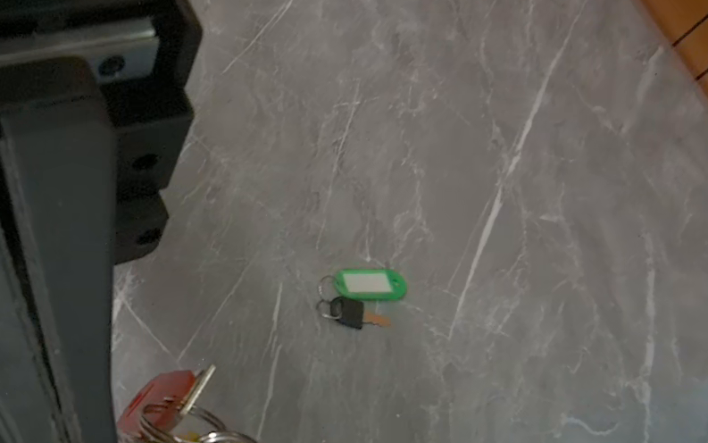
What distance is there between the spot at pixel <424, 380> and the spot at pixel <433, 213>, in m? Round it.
Close to 0.12 metres.
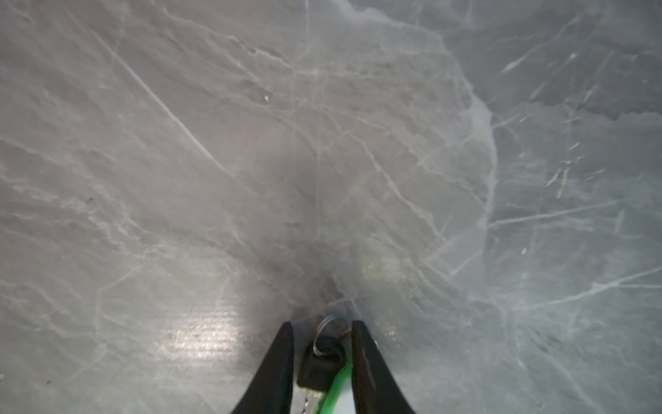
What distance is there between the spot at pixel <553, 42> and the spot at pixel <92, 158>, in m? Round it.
Close to 0.19 metres.
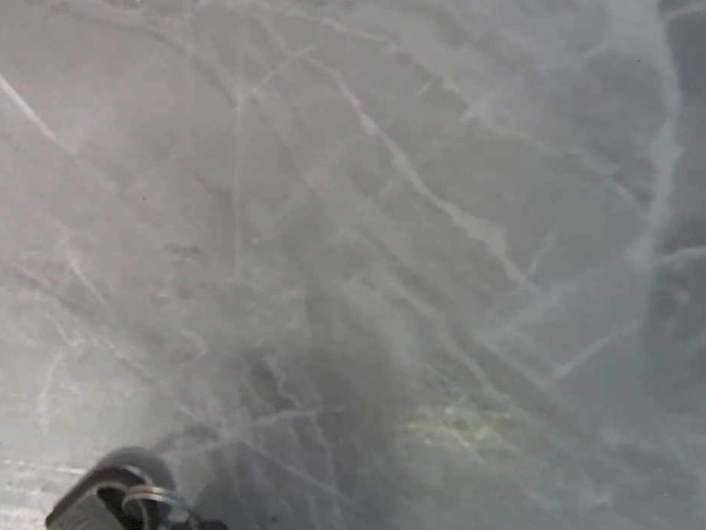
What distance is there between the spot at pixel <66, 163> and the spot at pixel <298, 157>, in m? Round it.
Close to 0.05 metres.
